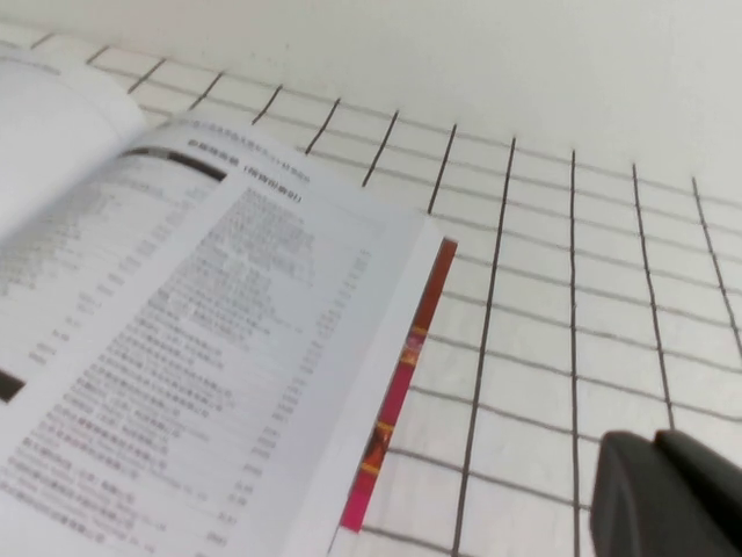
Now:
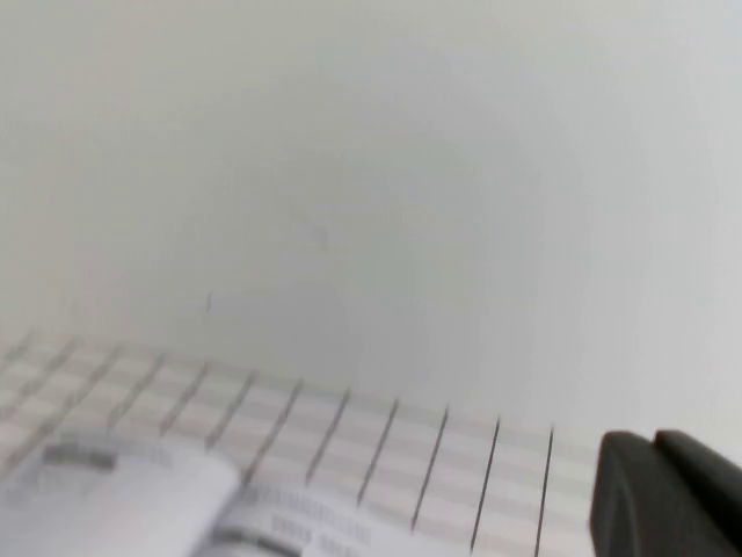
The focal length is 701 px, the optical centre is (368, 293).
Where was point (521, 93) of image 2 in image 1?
out of view
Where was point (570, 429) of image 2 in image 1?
[539, 122]
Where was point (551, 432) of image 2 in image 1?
[516, 127]
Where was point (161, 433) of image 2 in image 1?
[48, 68]
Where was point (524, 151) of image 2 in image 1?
out of view
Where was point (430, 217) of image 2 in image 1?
out of view
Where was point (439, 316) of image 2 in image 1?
out of view
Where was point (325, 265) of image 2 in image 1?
out of view
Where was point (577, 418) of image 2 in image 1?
[549, 103]
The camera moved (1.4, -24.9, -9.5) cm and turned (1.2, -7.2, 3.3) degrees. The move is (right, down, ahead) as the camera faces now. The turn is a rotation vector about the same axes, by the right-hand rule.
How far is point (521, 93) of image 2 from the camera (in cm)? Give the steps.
Same point in image 1: out of view, so can't triangulate
Depth ≈ 45.2 cm
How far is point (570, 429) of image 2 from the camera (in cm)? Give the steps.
Same point in image 1: (539, 122)
Lens distortion: small
Corrected for the turn = (539, 122) rotated by (-1.2, 7.2, -3.3) degrees = (624, 119)
Disparity in y = 119 − 429 = -310 px
Pixels from centre = 119 − 293 = -174 px
Depth = (focal length × move down − pixels from centre × move ahead) ÷ disparity = (701 × (-24.9) − (-174) × (-9.5)) ÷ (-310) = (-17454.9 − 1653) ÷ (-310) = -19107.9 ÷ (-310) = 61.6 cm
